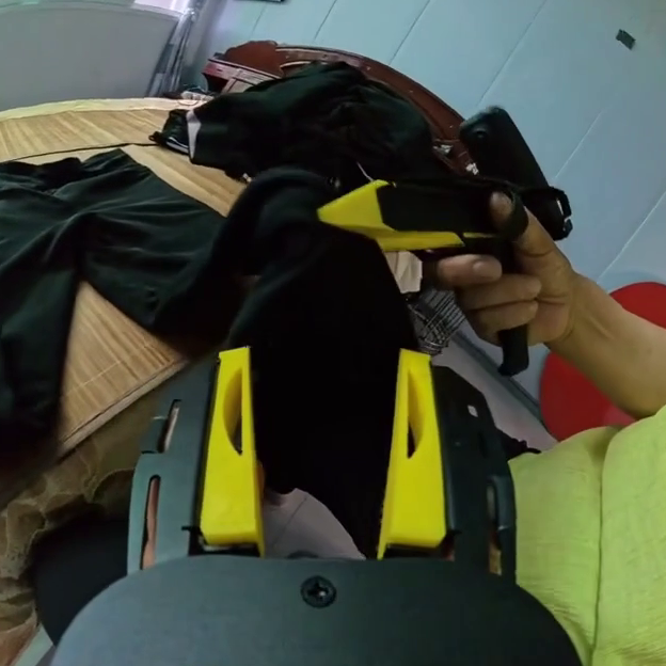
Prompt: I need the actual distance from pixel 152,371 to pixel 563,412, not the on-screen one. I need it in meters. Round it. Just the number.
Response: 2.00

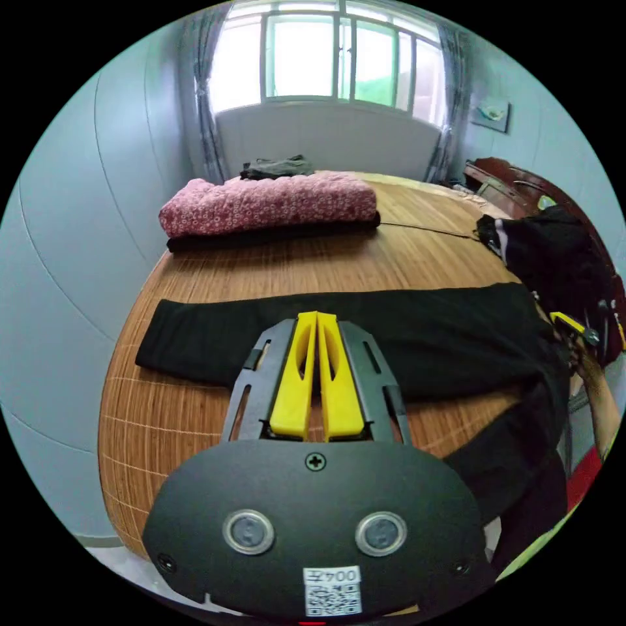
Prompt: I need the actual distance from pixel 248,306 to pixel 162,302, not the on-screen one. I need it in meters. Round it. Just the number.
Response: 0.21

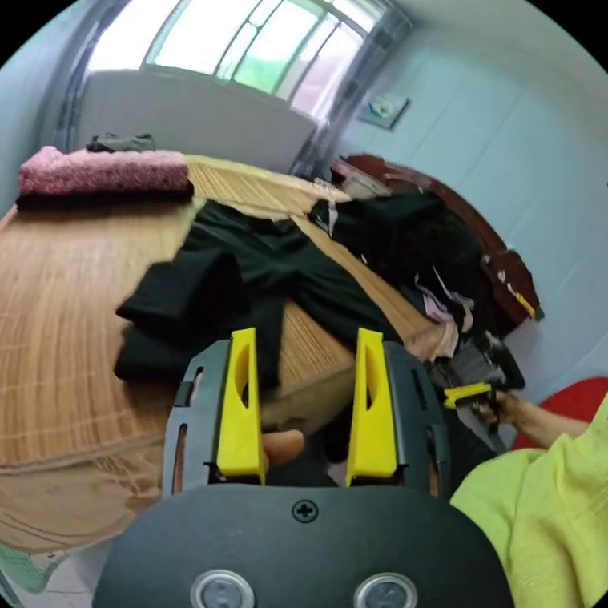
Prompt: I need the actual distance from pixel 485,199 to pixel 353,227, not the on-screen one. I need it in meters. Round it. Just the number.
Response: 1.38

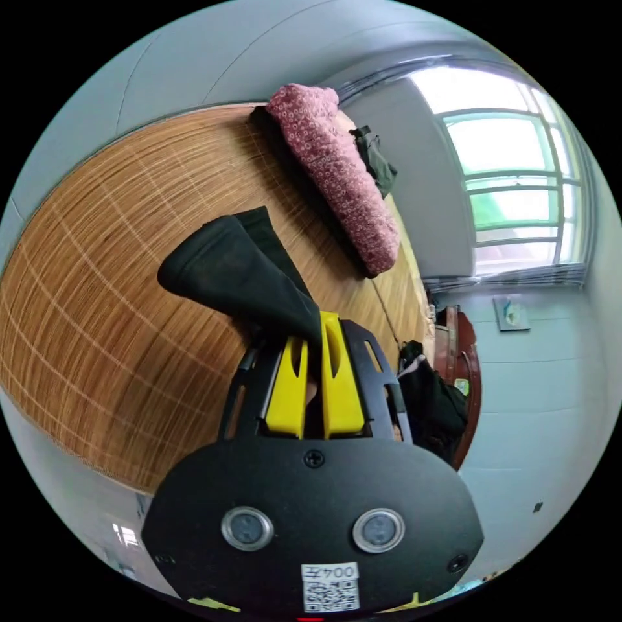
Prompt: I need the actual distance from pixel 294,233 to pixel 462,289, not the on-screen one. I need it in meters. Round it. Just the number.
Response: 2.79

